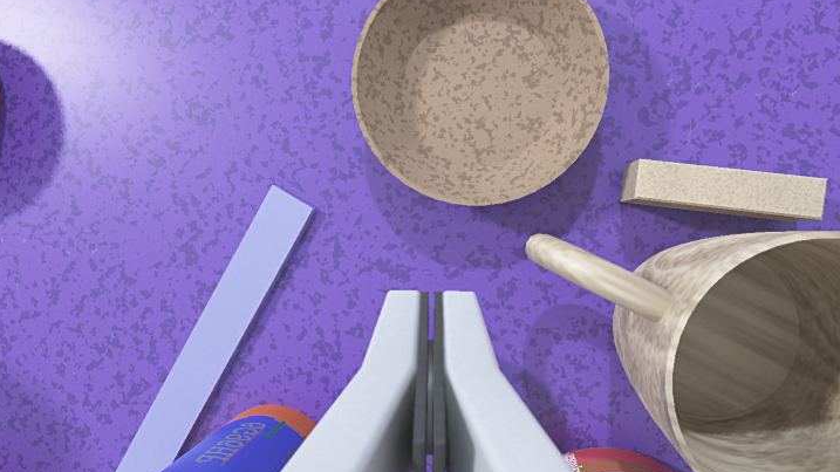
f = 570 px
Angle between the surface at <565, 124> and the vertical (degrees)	39 deg
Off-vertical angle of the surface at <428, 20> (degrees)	41 deg
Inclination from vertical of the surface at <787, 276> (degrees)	7 deg
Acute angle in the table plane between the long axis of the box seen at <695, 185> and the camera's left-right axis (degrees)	7 deg
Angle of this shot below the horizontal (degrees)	83 deg
